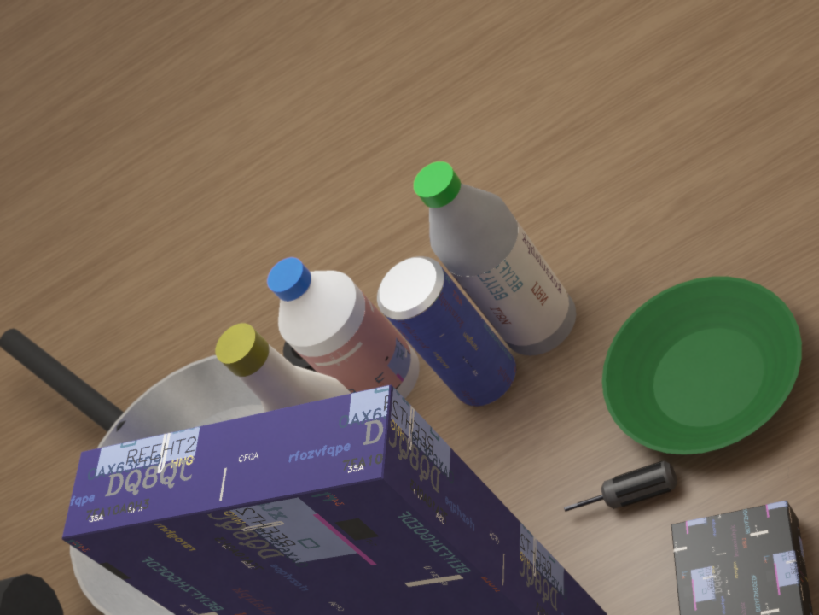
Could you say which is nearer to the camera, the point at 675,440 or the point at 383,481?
the point at 383,481

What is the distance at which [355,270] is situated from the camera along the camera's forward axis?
124.2 cm

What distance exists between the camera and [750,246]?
1060 millimetres

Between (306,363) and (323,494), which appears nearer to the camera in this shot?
(323,494)

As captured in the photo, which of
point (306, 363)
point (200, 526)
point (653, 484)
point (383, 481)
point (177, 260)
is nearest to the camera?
point (383, 481)

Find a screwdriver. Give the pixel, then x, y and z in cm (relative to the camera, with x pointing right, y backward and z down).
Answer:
[635, 486], at (15.3, -97.1, 12.1)

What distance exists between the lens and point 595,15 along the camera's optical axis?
50.22 inches

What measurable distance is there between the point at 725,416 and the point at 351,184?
45.8 cm

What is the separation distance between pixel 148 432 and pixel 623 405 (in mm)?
427

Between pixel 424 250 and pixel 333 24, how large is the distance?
1.139 feet

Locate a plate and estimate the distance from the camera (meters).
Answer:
(701, 365), 1.018 meters

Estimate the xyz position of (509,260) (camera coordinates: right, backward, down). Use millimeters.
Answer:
(71, -1018, -34)

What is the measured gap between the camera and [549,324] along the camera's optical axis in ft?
3.528

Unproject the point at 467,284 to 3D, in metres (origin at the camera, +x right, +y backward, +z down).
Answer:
(0.042, -1.035, -0.016)

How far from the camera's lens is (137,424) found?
1.215 m

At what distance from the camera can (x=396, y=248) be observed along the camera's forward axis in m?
1.233

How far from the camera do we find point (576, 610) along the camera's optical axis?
2.953 feet

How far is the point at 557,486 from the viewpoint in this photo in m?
1.025

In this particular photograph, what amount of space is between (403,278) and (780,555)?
1.049ft
